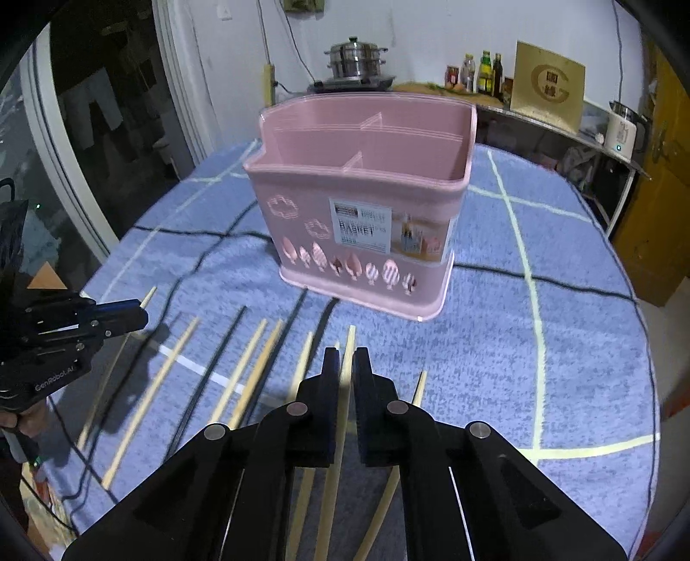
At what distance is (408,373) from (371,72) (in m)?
1.287

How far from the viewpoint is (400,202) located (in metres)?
0.131

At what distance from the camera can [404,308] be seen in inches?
7.65

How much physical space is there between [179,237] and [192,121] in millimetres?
967

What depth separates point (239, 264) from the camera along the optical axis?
0.829 ft

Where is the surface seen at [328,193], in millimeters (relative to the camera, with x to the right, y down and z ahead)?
(-9, -56, 147)

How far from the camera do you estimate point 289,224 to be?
0.185 meters

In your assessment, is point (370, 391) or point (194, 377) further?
point (194, 377)

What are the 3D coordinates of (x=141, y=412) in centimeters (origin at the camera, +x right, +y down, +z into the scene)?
(-16.9, 10.3, 15.7)

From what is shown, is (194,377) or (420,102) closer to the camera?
(420,102)

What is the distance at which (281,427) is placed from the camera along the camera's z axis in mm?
70

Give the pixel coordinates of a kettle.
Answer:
[621,129]

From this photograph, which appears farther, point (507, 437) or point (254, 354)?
point (254, 354)

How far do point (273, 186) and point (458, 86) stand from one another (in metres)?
1.202

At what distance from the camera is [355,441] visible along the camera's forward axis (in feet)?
0.465

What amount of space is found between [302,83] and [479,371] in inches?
66.07

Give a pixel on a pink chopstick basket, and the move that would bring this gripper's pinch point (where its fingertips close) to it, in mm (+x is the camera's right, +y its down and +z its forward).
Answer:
[367, 207], offset (12, -82, 15)

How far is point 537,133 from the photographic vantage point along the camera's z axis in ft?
2.966

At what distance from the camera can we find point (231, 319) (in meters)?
0.212
